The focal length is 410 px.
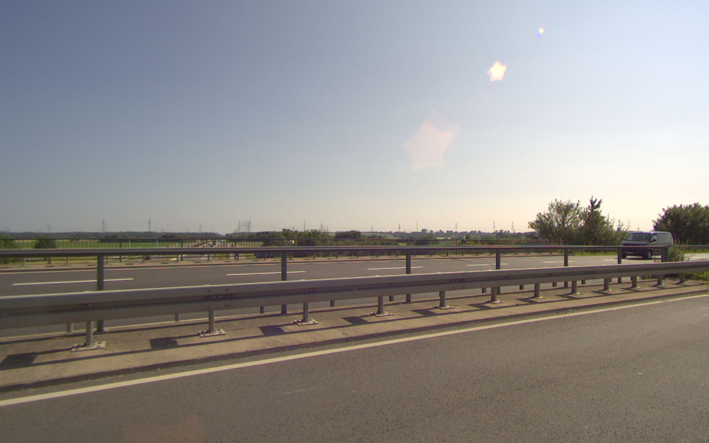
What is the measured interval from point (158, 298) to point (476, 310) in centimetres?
491

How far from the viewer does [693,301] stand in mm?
8388

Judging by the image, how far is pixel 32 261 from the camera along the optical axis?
54.6 feet

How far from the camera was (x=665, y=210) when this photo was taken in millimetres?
49616

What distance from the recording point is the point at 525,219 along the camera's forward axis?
41.0 meters

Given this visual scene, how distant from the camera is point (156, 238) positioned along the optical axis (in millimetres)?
19074

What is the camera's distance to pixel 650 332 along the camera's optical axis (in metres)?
5.80

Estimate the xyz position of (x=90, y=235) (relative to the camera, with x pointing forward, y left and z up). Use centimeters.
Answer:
(1779, 1128, -59)

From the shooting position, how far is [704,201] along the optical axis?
51.2 metres

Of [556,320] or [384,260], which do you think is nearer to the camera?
[556,320]

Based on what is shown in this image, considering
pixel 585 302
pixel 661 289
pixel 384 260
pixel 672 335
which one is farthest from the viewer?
pixel 384 260

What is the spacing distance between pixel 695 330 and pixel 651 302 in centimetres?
246

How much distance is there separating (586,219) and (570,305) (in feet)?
121

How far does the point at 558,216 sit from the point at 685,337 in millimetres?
38101

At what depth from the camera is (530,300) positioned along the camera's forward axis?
26.1 feet

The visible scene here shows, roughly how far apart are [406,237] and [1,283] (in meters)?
19.5

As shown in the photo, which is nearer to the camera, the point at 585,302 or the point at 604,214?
the point at 585,302

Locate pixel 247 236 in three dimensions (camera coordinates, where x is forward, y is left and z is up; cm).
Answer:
(2107, 548, -74)

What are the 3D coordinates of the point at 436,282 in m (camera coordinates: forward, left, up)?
(6.76, -1.38, -0.98)

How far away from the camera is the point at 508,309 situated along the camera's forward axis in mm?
7067

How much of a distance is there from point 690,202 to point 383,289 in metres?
64.2

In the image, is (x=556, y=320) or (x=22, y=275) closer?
(x=556, y=320)

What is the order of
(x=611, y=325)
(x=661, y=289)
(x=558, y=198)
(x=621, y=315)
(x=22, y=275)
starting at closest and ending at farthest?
(x=611, y=325) → (x=621, y=315) → (x=661, y=289) → (x=22, y=275) → (x=558, y=198)
